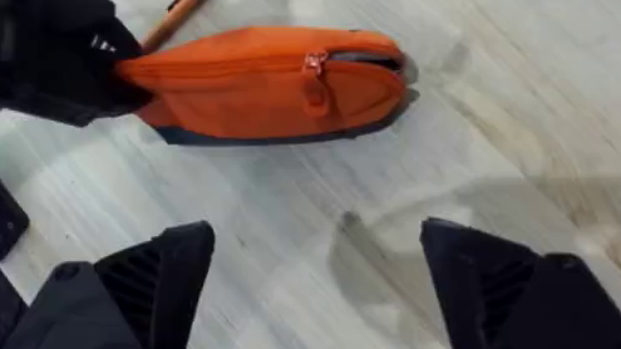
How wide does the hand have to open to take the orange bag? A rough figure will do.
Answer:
roughly 0.08 m
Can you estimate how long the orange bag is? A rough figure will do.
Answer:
roughly 0.19 m
